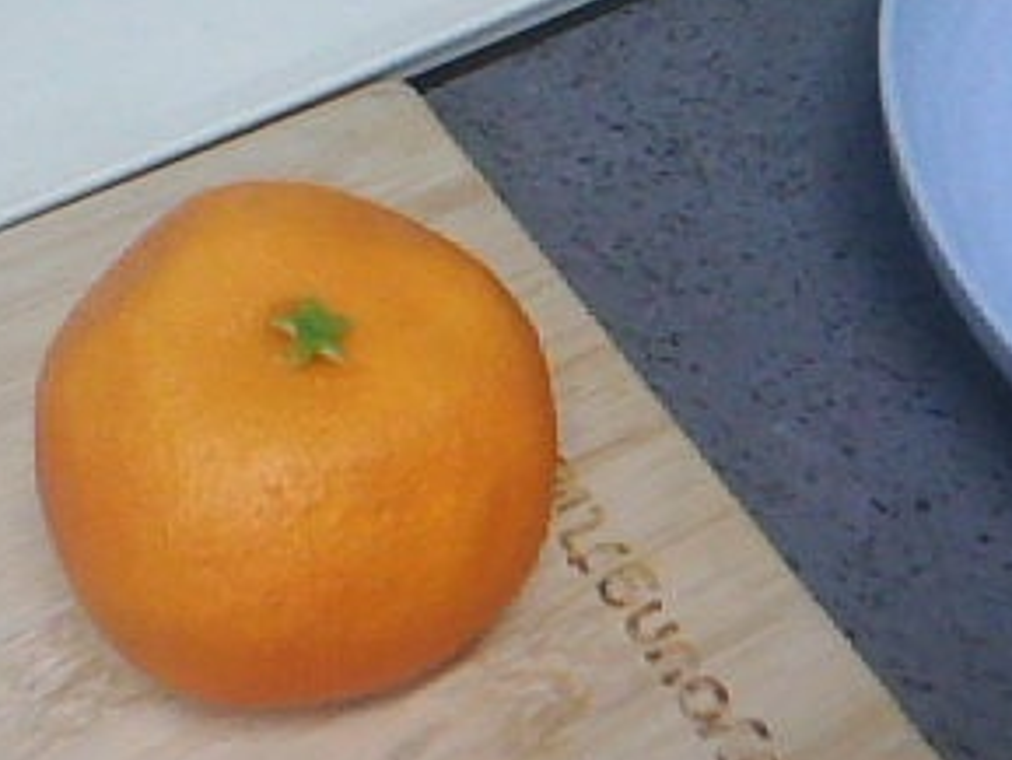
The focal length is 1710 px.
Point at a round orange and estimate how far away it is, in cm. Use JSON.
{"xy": [299, 443], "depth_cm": 21.6}
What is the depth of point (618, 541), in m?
0.271
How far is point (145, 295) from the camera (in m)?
0.228
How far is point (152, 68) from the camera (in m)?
0.333
